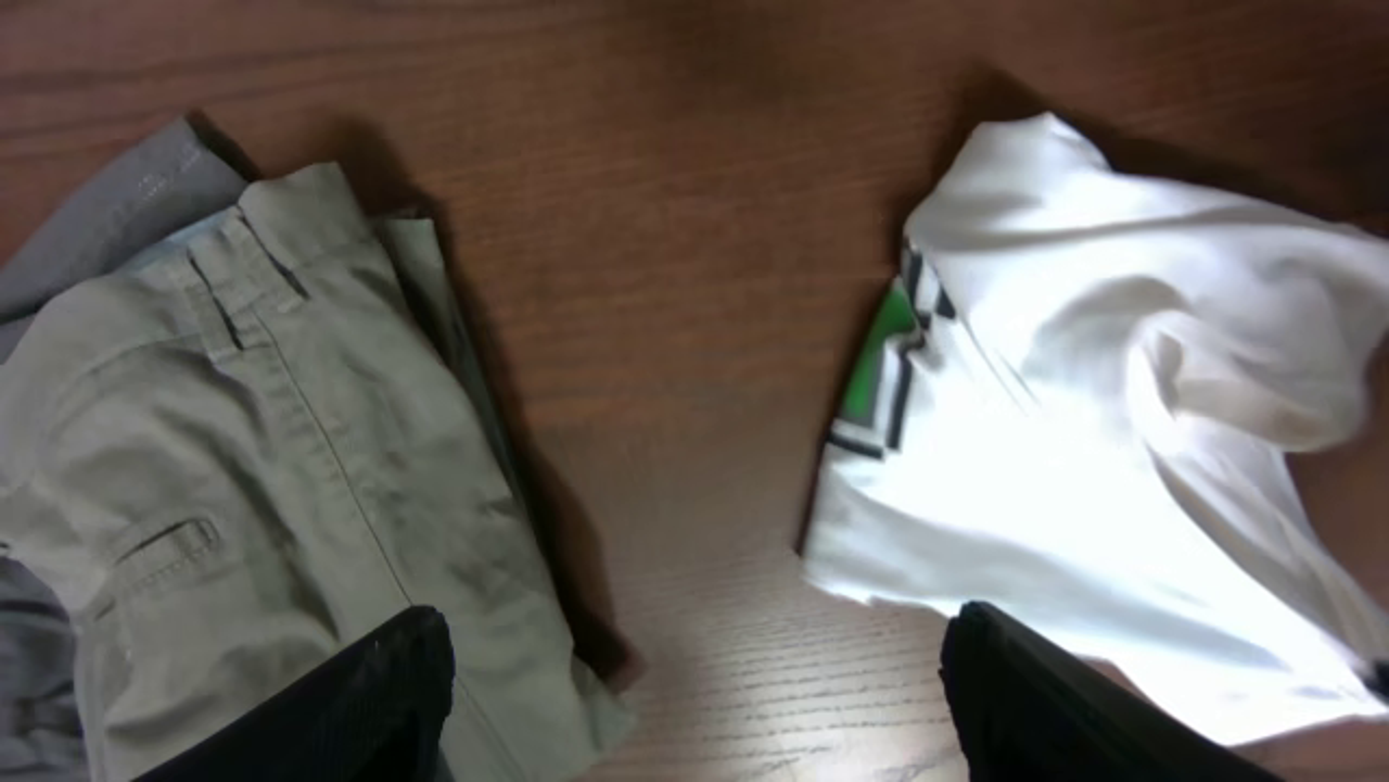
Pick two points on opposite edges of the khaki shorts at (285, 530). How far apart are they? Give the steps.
Real size ~ 16.9 cm
Opposite edges: (74, 616), (488, 449)
Size in pixels = sqrt((488 - 74)**2 + (616 - 449)**2) = 446 px
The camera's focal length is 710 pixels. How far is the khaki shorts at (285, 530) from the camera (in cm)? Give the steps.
Distance = focal length * real size / size in pixels = 710 * 16.9 / 446 = 26.9 cm
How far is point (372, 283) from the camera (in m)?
0.284
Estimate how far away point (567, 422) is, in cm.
34.7
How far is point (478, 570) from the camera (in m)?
0.284
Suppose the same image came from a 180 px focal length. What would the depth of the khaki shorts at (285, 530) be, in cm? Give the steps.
Distance = focal length * real size / size in pixels = 180 * 16.9 / 446 = 6.8 cm
